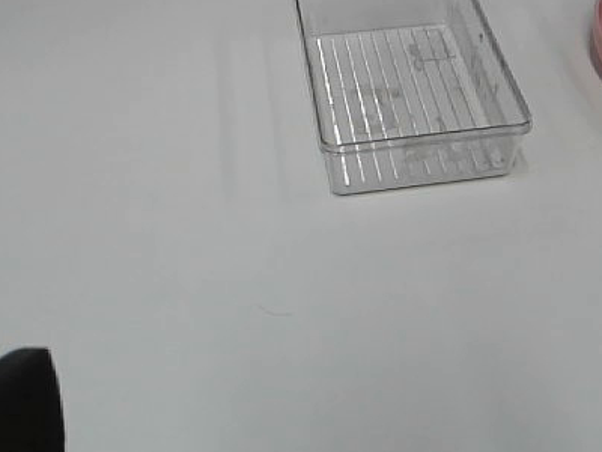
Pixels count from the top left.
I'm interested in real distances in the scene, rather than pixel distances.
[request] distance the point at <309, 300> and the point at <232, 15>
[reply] 28.9 cm.
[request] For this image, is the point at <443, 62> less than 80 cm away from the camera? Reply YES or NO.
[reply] YES.
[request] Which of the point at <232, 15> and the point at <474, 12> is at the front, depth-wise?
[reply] The point at <474, 12>.
